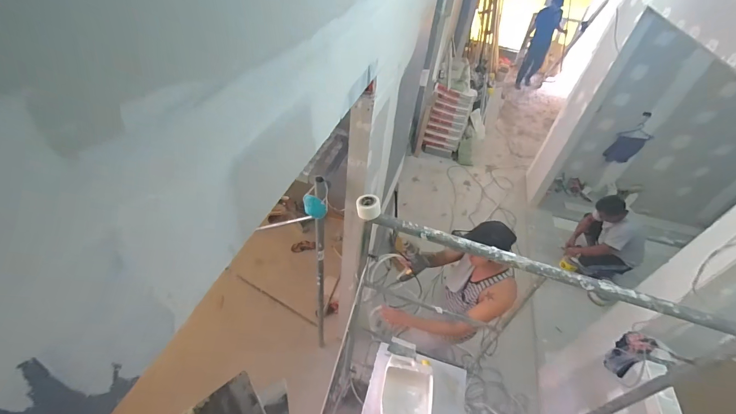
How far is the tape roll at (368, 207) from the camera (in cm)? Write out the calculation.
Endpoints: (368, 194), (368, 220)
Actual span ≈ 9.2 cm
Span in the image = 220 - 194 = 26 px
Focal length ≈ 330 px
Depth = focal length * actual span / span in the image = 330 * 9.2 / 26 = 116.8 cm
